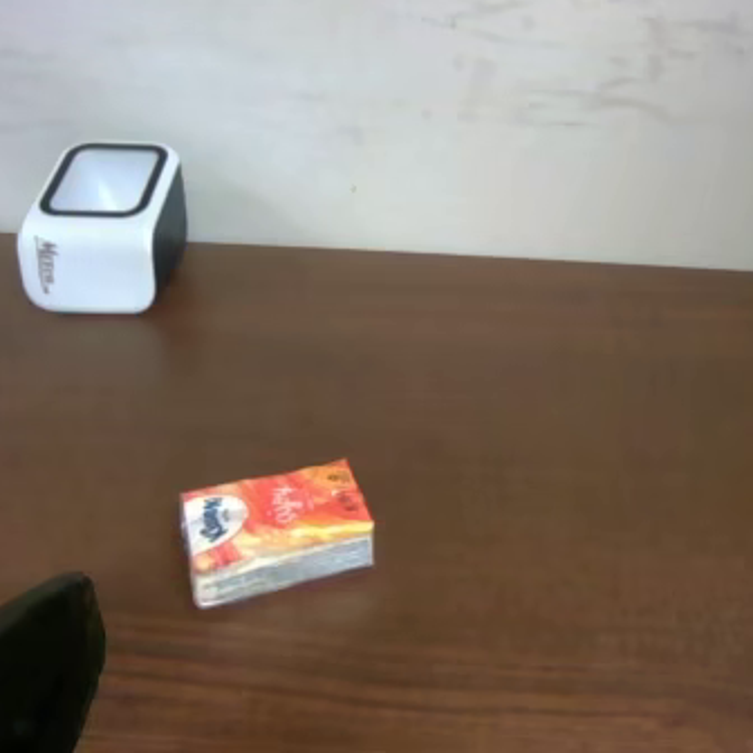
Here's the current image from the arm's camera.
Input: Looking at the picture, what's the actual width of the red packet in centimetres?
Output: Roughly 4.7 centimeters
Input: How long is the red packet in actual size in centimetres?
Output: Roughly 7.2 centimeters
Input: Find the depth of the red packet. In centimetres, please.
Output: Roughly 29.8 centimeters
